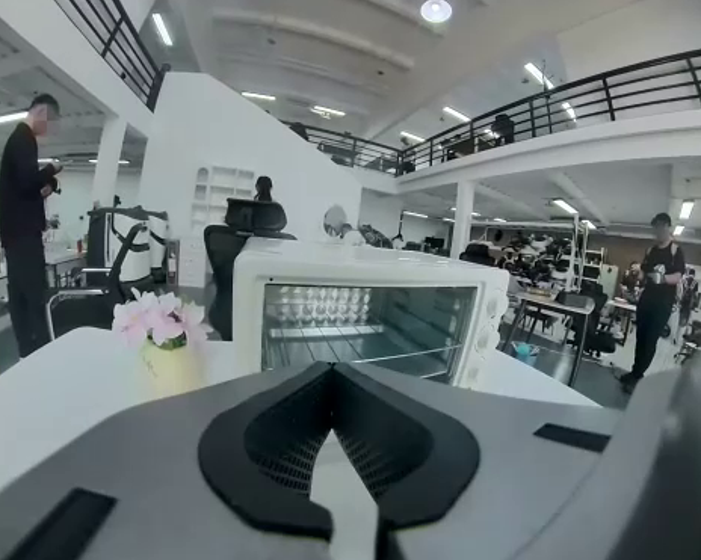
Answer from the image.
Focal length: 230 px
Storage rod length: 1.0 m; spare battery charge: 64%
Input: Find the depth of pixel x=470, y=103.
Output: 569 cm
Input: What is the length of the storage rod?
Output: 1.0 m
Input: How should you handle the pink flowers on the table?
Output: Hold them gently by their yellowish container and avoid squeezing the petals.
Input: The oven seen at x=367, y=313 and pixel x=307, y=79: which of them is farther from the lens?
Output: pixel x=307, y=79
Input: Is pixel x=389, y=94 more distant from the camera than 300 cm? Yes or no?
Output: yes
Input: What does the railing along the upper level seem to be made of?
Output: It looks like it's made of black-painted metal.
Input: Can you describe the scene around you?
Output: You are in a large, bright indoor workspace with white walls and an upper level bordered by a railing. A white countertop oven sits on a white table in front of you, with pink flowers to its left. People are standing on both sides, and desks, chairs and equipment fill the background.
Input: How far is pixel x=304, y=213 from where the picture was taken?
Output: 402 cm
